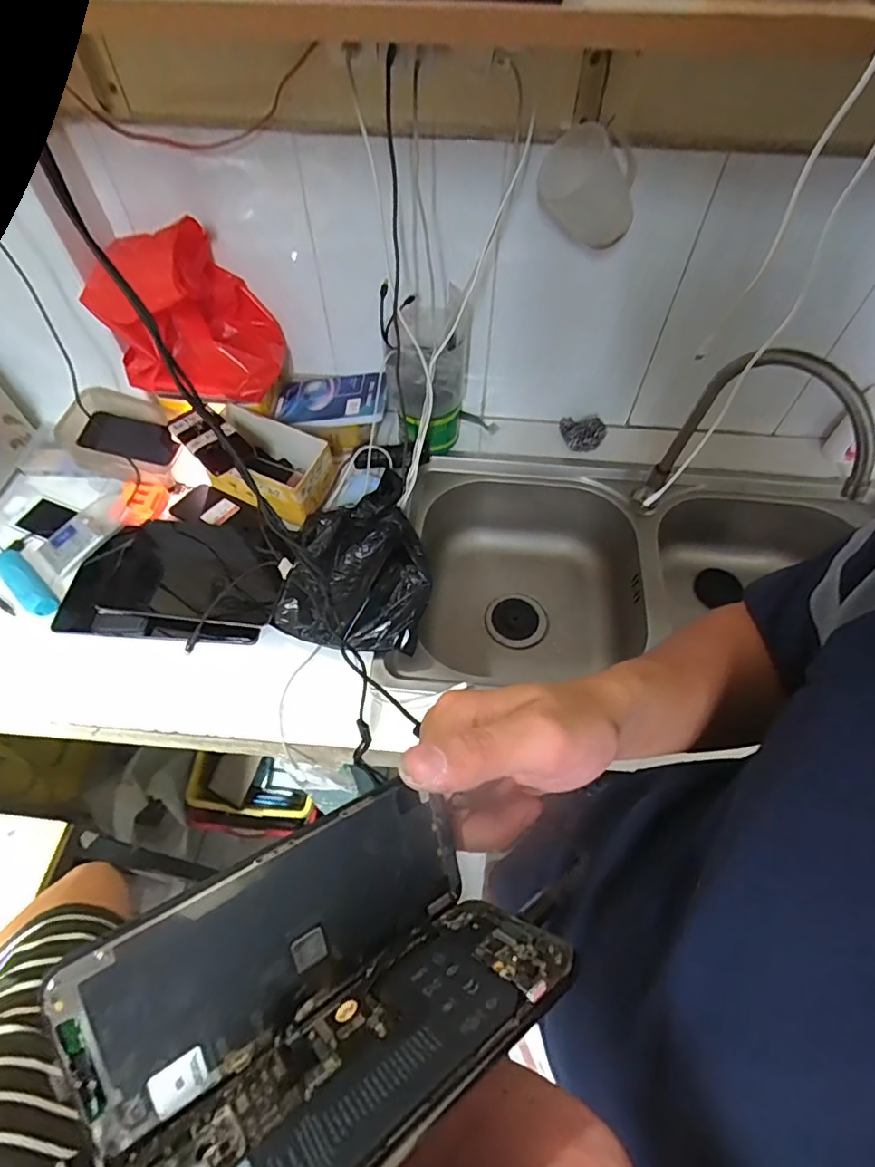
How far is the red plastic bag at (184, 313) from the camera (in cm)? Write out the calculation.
Endpoints: (122, 237), (254, 404)
Actual size ≈ 29.2 cm
Size in the image = √((254 - 122)² + (404 - 237)²) = 213 px
Focal length ≈ 540 px
Distance = focal length · actual size / size in the image = 540 · 29.2 / 213 = 74.0 cm
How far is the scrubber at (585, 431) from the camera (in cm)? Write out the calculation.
Endpoints: (558, 431), (607, 431)
Actual size ≈ 8.0 cm
Size in the image = 607 - 558 = 49 px
Distance = focal length · actual size / size in the image = 540 · 8.0 / 49 = 88.2 cm
